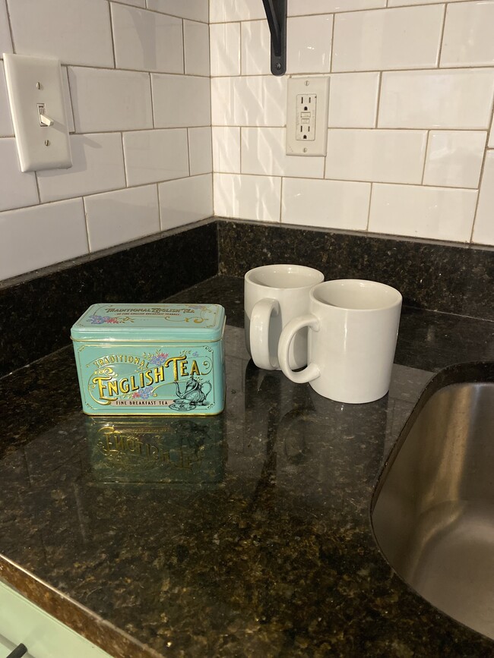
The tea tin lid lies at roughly 74.1 cm from the camera.
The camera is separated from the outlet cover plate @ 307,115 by 100.2 cm.
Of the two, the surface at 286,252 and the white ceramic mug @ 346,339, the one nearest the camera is the white ceramic mug @ 346,339.
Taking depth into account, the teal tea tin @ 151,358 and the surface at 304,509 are 20.1 cm apart.
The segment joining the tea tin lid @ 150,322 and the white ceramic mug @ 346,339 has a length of 18.8 cm.
